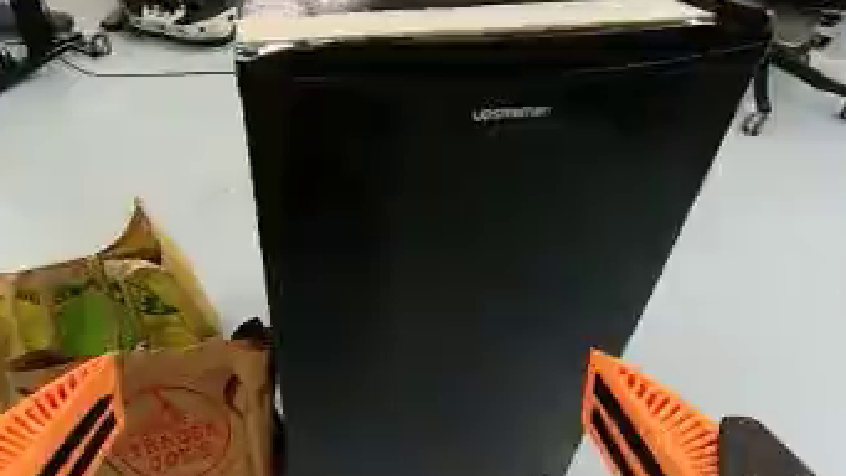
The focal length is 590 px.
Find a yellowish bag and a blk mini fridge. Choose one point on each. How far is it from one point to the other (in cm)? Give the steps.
Yellowish bag: pixel (3, 321), depth ≈ 105.1 cm
Blk mini fridge: pixel (485, 216), depth ≈ 58.2 cm
Offset across the image ≈ 76.5 cm
Depth offset = 105.1 - 58.2 = 46.9 cm
Distance = √(offset across the image² + depth offset²) = √(76.5² + 46.9²) = 89.7 cm
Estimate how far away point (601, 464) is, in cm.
101.9
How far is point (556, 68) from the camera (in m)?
0.494
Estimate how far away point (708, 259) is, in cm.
142.0
